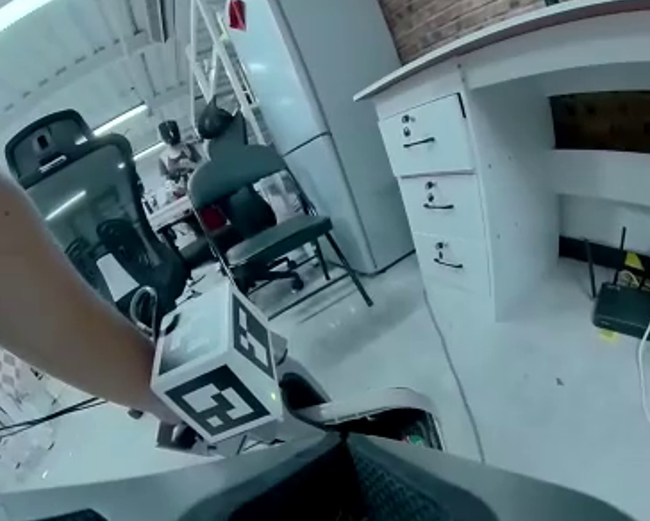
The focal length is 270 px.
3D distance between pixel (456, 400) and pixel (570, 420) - 27.6 centimetres
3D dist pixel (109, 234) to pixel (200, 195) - 39.8 centimetres
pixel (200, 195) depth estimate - 111.6 centimetres
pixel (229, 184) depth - 116.1 centimetres
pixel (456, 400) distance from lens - 56.8 centimetres
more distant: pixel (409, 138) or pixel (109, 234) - Pixel (109, 234)
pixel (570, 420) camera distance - 38.4 centimetres
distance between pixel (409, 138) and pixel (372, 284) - 72.8 centimetres
